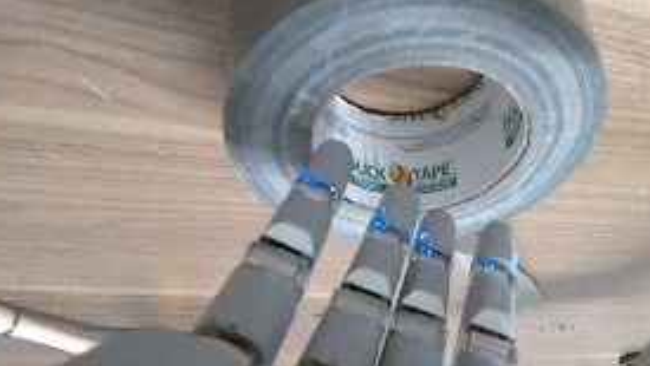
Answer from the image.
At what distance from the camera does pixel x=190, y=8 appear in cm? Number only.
21
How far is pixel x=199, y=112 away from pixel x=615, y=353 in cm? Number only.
61
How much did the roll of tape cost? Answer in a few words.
Can't tell from the photo
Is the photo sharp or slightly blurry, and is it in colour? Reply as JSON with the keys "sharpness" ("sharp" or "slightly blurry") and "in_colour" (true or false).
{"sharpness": "slightly blurry", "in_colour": true}
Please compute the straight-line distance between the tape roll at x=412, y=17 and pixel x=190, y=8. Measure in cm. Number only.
10
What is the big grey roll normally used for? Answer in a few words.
Sticking, sealing or mending things
